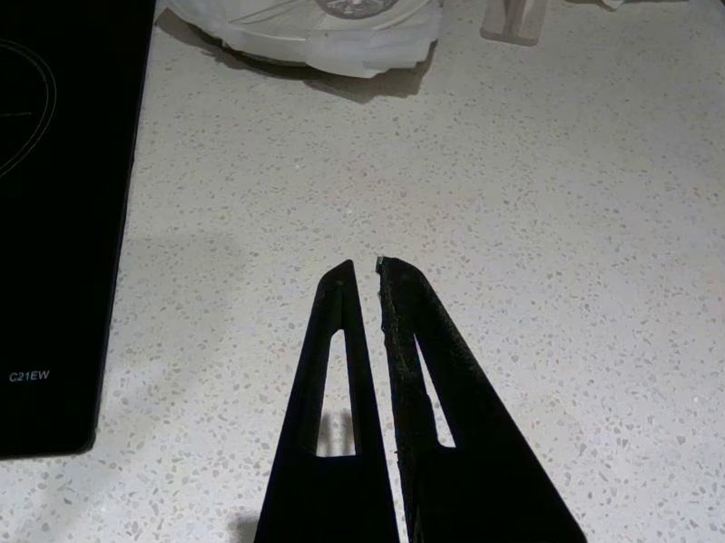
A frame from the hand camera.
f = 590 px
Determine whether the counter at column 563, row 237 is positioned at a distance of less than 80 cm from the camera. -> yes
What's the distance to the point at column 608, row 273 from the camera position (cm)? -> 33.8 cm
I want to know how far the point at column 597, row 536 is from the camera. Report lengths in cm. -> 25.9 cm
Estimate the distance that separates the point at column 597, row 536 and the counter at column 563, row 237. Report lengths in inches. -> 6.5 in
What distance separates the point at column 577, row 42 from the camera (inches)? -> 17.8 in
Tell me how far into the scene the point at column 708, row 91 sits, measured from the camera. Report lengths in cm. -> 42.6 cm
